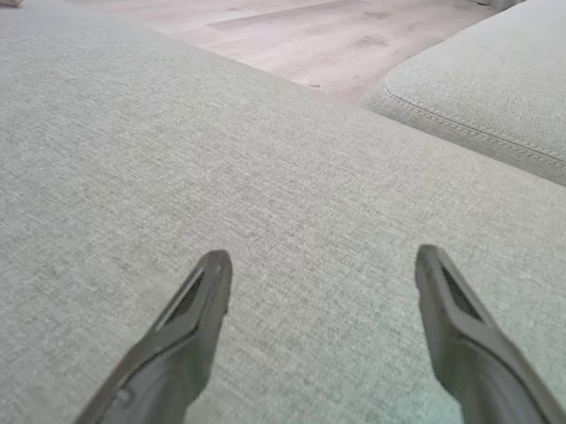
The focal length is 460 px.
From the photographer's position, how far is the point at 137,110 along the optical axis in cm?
23.3

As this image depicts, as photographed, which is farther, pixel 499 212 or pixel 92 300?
pixel 499 212

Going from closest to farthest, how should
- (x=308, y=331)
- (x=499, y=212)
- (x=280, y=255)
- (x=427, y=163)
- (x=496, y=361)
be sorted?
(x=496, y=361) < (x=308, y=331) < (x=280, y=255) < (x=499, y=212) < (x=427, y=163)

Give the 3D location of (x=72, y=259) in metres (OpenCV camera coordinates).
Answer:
(-0.063, 0.015, 0.142)

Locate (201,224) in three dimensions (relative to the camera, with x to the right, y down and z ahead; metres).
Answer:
(-0.028, 0.004, 0.161)

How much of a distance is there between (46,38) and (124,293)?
0.25 m

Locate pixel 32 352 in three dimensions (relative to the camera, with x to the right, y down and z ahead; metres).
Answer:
(-0.061, 0.035, 0.115)

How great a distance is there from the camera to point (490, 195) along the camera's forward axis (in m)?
0.21

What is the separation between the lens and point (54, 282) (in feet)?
0.44

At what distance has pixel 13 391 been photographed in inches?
4.20

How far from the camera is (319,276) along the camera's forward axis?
0.478ft

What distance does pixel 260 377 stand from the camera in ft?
0.38

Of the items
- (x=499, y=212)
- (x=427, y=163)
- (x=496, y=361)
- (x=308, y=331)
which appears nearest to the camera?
(x=496, y=361)

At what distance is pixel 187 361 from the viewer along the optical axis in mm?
81

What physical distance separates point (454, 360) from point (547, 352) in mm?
70

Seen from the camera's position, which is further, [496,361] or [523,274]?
[523,274]

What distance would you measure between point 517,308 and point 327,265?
6.4 cm

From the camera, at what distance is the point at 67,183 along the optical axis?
0.569 feet

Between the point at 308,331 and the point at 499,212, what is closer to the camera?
the point at 308,331

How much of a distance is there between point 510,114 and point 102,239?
0.39 metres

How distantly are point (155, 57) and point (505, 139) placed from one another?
0.30 metres

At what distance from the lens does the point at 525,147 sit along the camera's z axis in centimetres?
40.0

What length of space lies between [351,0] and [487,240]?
2.64 metres
